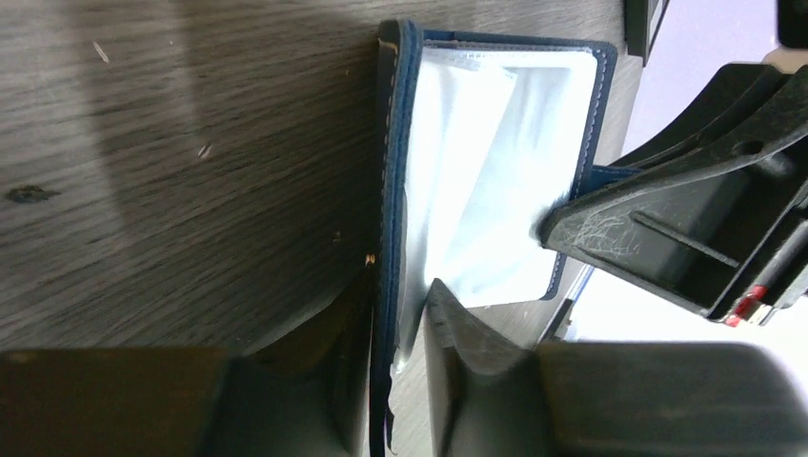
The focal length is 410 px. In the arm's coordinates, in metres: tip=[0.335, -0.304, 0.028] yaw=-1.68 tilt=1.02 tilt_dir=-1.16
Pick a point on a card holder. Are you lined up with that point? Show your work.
Card holder: at (492, 99)
Where the gripper would land if lowered straight down: (368, 269)
Offset right in the image ~ 0.020 m
Offset up in the image ~ 0.063 m
Image right, in the arm's axes = (cos(yaw), sin(yaw)) = (cos(-1.68), sin(-1.68)) = (-0.109, -0.994)
Image up, in the arm's axes = (-sin(yaw), cos(yaw)) = (0.994, -0.109)
Move = offset right * image right + offset up * image up = 0.020 * (-0.109, -0.994) + 0.063 * (0.994, -0.109) = (0.060, -0.027) m
New position = tip + move = (0.335, -0.304) + (0.060, -0.027) = (0.395, -0.331) m
Length of the move = sqrt(0.060**2 + (-0.027)**2) = 0.066 m
Lined up (within 0.02 m)? 0.066 >= 0.02, so no
